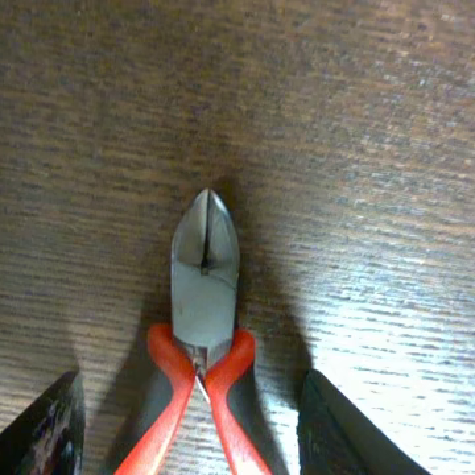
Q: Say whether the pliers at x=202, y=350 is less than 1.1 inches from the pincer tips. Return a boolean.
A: true
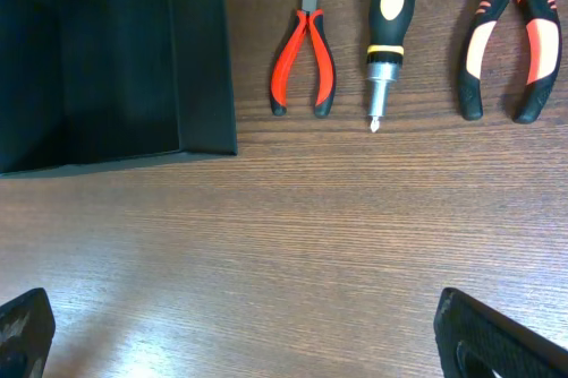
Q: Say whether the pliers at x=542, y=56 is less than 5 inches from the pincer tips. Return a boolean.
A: false
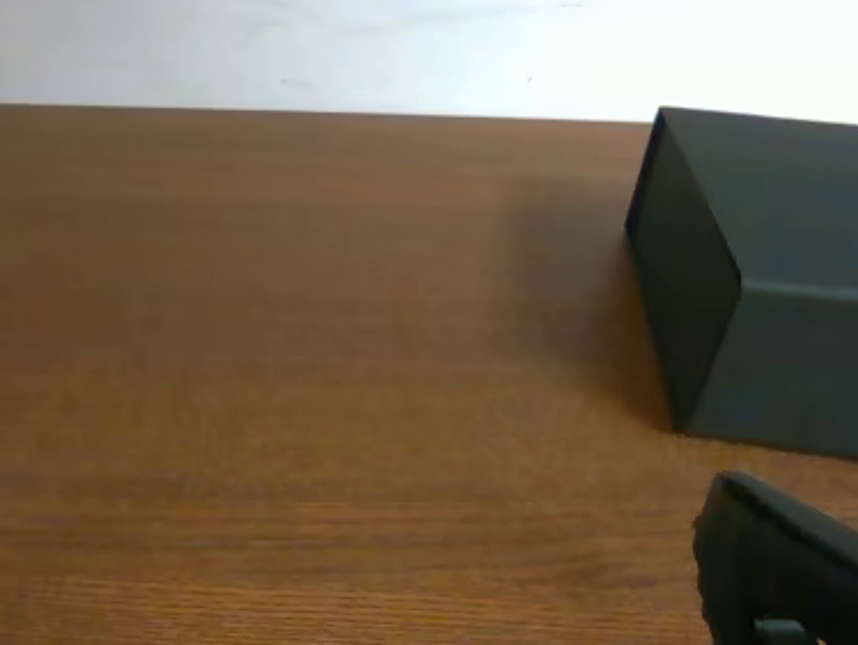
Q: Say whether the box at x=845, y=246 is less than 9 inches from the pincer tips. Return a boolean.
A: false
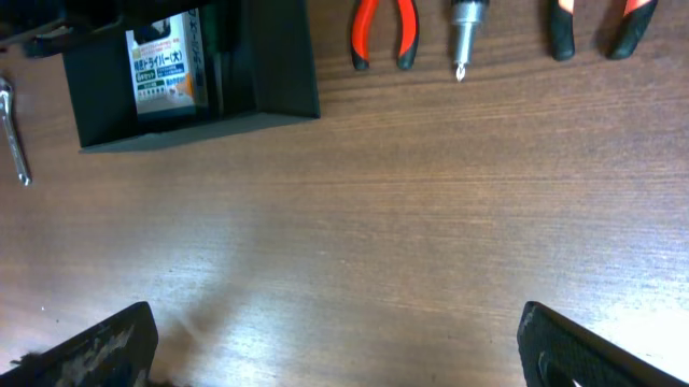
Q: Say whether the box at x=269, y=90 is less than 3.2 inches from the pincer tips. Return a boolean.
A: false
